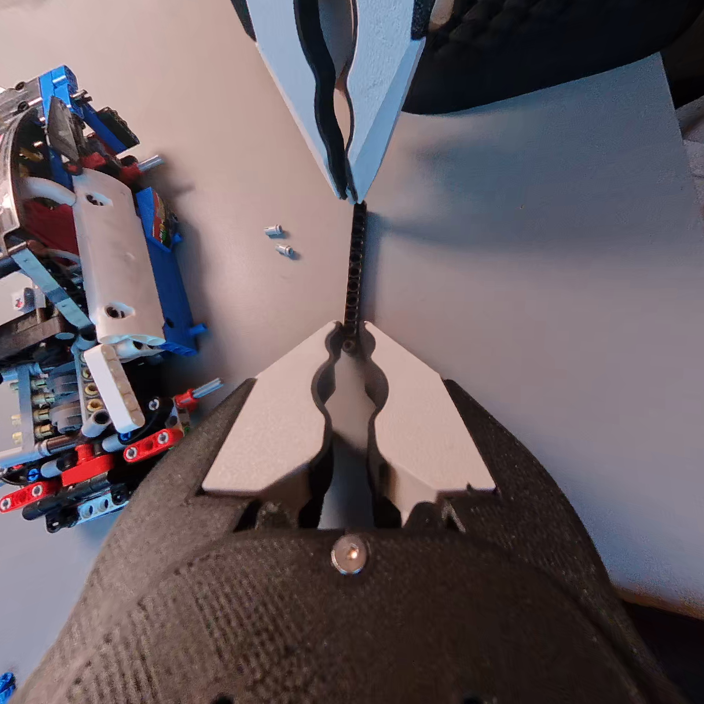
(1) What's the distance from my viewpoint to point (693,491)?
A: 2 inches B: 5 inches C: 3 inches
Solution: B
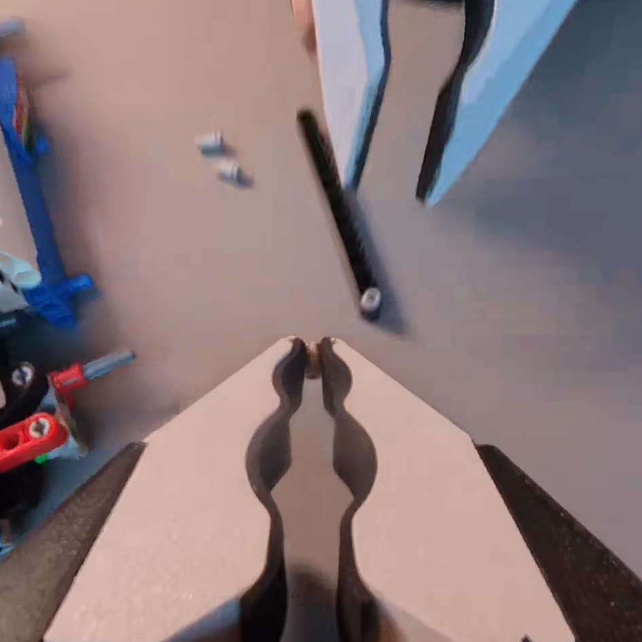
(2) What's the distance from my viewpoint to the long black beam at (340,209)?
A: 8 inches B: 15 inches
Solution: A
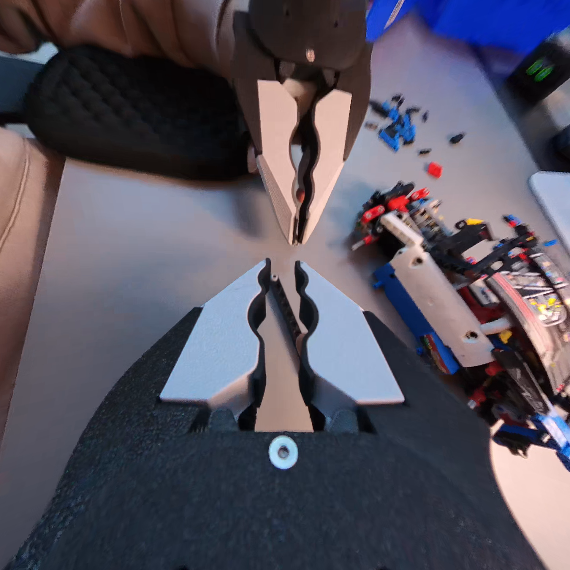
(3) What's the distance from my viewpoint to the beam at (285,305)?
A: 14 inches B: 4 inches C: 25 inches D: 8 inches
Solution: D
